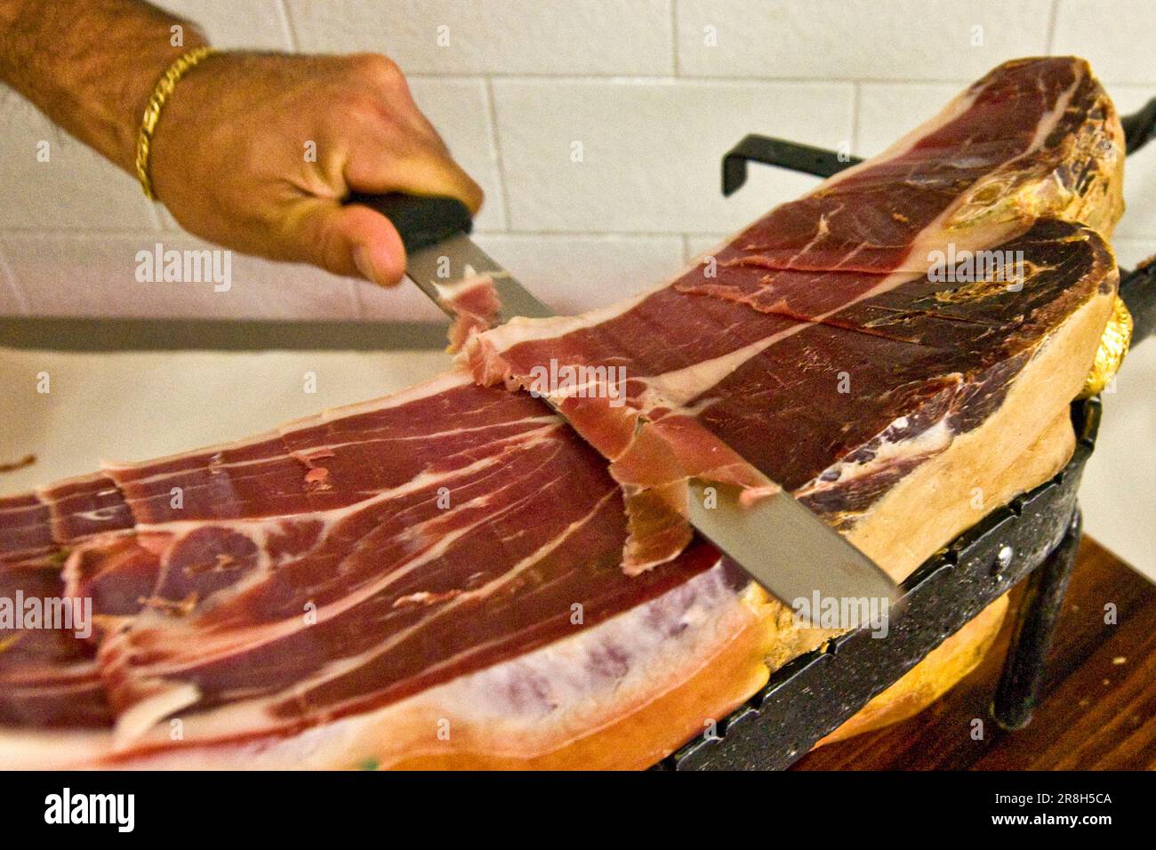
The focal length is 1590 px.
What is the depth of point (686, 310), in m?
0.733
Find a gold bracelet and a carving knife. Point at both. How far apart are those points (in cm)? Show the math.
Gold bracelet: pixel (156, 108), depth ~ 86.2 cm
Carving knife: pixel (727, 526), depth ~ 61.5 cm
Gap in the image plane ~ 35.5 cm
Depth gap = 86.2 - 61.5 = 24.7 cm
Straight-line distance = sqrt(gap in the image plane**2 + depth gap**2) = sqrt(35.5**2 + 24.7**2) = 43.2 cm
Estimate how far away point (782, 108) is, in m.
1.043
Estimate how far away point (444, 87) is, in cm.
104.9
